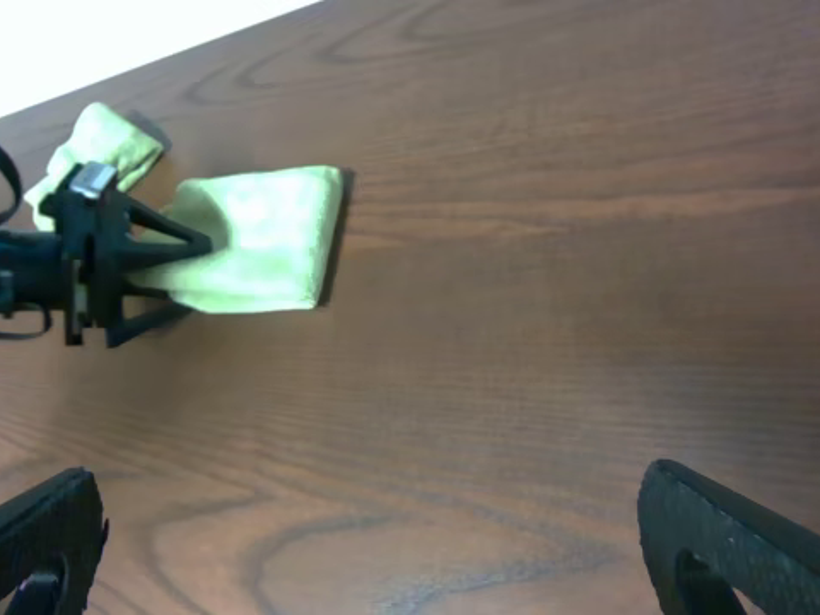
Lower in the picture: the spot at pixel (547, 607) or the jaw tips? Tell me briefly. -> The spot at pixel (547, 607) is lower in the picture.
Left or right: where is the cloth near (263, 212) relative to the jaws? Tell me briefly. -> Left, no doubt.
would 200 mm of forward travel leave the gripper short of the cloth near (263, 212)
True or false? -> true
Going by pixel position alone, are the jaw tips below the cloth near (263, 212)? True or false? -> True.
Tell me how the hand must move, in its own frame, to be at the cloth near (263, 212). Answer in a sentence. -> Go 75 mm to the left, 41 mm down and 345 mm forward.
